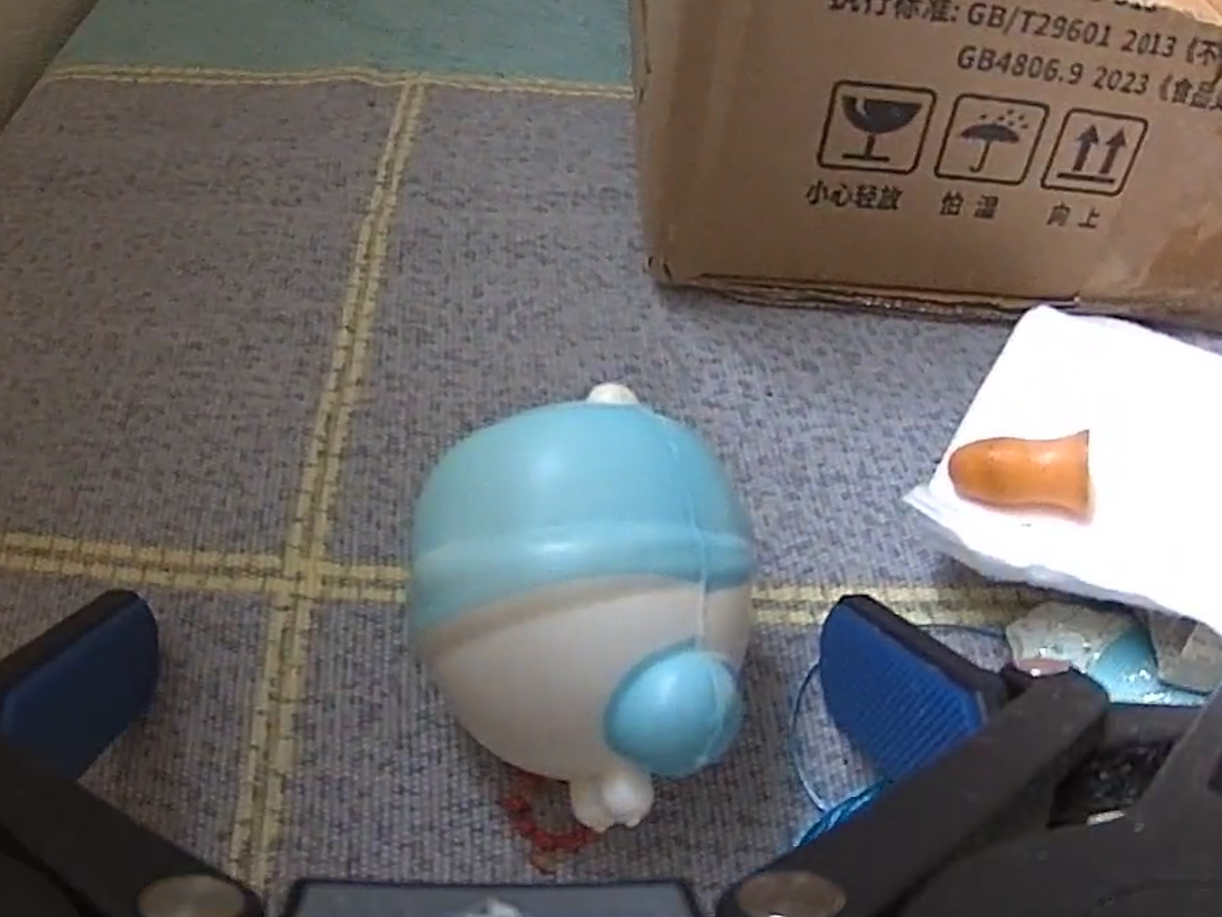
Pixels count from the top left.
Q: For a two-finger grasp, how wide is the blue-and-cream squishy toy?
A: Best guess: 4.4 centimeters.
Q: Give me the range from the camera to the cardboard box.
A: Approximately 15.6 centimeters.
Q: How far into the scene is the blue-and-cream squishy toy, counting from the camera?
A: Roughly 11.3 centimeters from the viewpoint.
